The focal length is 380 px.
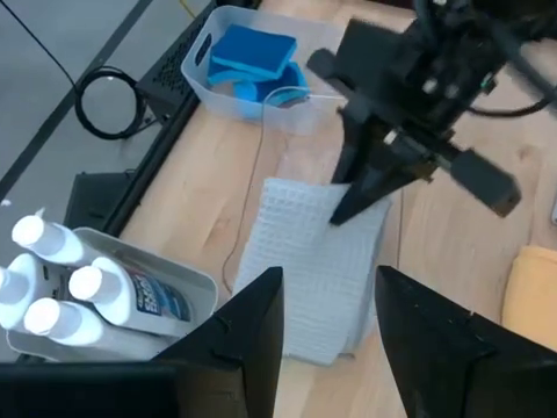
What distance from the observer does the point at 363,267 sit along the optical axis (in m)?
0.30

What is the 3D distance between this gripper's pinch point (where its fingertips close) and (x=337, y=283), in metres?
0.20

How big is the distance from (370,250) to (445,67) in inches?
5.56

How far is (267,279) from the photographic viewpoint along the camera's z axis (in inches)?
3.75

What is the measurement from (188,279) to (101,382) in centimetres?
42.1

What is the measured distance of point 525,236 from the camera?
446mm

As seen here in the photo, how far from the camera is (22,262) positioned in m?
0.33

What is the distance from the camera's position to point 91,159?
1.58 metres

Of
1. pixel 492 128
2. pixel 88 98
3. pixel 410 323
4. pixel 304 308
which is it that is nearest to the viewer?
pixel 410 323

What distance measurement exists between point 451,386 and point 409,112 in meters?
0.20

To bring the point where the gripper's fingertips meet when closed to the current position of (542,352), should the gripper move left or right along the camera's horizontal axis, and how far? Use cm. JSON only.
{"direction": "right", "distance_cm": 2.9}

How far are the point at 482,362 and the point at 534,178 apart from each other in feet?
1.71

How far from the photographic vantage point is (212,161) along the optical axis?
0.54 meters

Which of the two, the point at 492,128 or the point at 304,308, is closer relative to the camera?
the point at 304,308

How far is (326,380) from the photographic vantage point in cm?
40.6

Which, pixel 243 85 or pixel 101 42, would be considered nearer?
pixel 243 85

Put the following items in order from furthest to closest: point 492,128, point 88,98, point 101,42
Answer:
point 101,42 → point 88,98 → point 492,128

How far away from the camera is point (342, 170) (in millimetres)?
274

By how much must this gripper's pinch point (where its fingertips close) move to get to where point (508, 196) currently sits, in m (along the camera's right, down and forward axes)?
(0.112, -0.027, 0.091)

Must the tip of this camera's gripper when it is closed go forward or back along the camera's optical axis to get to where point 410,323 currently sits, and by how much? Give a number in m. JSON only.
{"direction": "back", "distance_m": 0.030}

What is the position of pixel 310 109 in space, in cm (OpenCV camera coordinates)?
(4.4, -13.5, 51.4)

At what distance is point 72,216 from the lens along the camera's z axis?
37.04 inches

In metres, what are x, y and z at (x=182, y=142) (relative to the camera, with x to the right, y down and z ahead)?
(-0.139, -0.097, 0.553)

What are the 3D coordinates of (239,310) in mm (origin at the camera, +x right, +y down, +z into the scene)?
(-8, 21, 76)

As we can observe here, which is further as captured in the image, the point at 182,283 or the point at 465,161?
the point at 182,283

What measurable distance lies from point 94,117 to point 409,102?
1.66 m

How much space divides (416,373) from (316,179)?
437 millimetres
